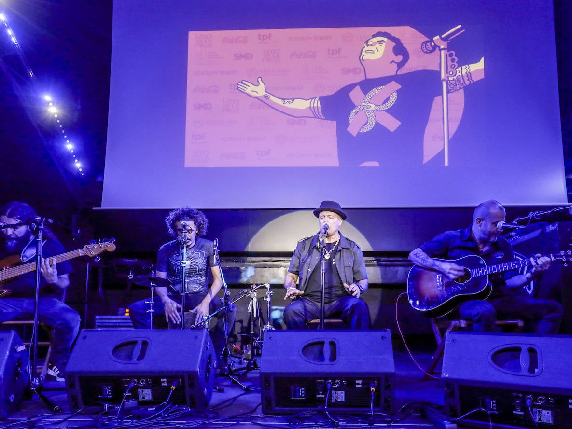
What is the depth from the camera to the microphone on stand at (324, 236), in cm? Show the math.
Edge pixels: (327, 222), (322, 246)
True size parallel to the image plane ≈ 19.2 cm
Size in pixels = √((327 - 322)² + (246 - 222)²) = 25 px
Focal length ≈ 460 px
Distance = focal length × true size / size in pixels = 460 × 19.2 / 25 = 353.3 cm
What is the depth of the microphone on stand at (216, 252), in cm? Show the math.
Edge pixels: (215, 238), (217, 265)
True size parallel to the image plane ≈ 24.3 cm
Size in pixels = √((217 - 215)² + (265 - 238)²) = 27 px
Distance = focal length × true size / size in pixels = 460 × 24.3 / 27 = 414.0 cm
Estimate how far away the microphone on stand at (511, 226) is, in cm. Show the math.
Edge pixels: (497, 228), (525, 225)
True size parallel to the image plane ≈ 20.3 cm
Size in pixels = √((525 - 497)² + (228 - 225)²) = 28 px
Distance = focal length × true size / size in pixels = 460 × 20.3 / 28 = 333.5 cm
